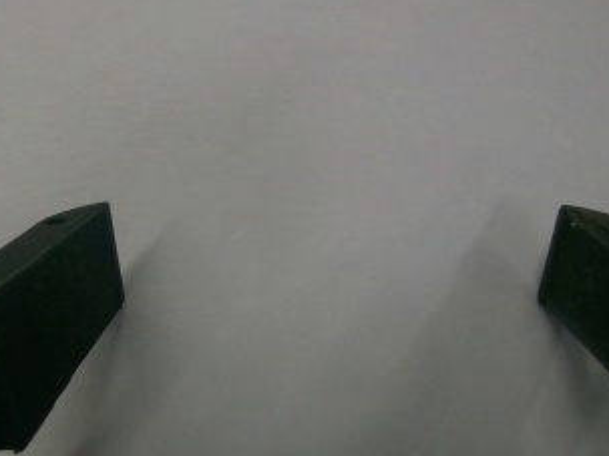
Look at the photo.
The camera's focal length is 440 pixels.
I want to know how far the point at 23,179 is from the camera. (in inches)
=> 4.5
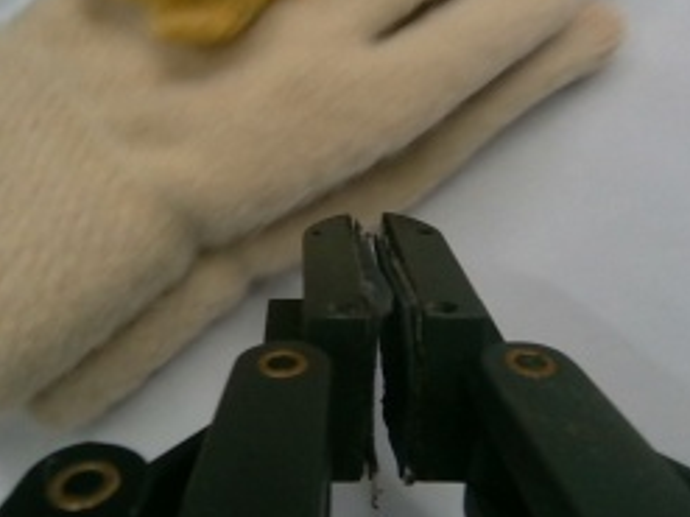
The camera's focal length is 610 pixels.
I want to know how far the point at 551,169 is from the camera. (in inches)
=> 5.7
